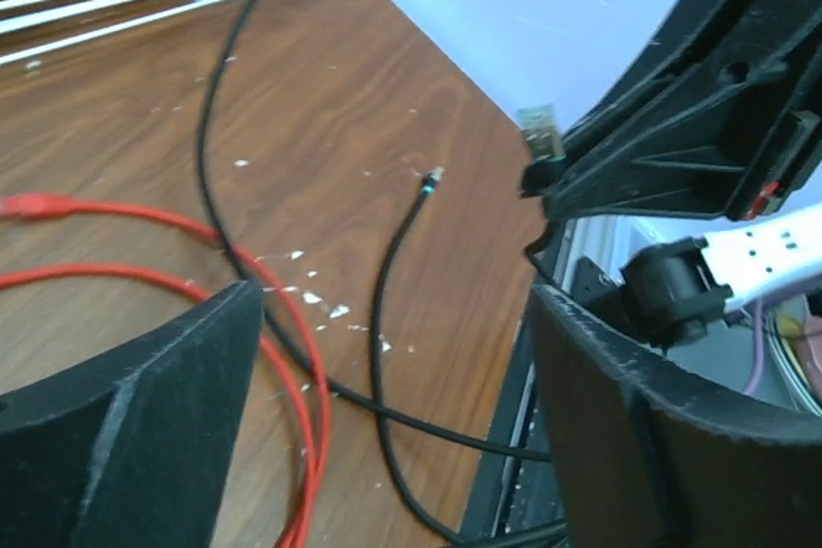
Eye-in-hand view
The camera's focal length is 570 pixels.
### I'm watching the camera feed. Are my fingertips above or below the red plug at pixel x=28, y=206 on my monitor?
below

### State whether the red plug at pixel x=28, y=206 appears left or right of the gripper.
left

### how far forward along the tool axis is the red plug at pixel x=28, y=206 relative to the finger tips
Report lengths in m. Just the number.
0.132

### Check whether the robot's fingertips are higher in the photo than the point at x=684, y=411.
yes

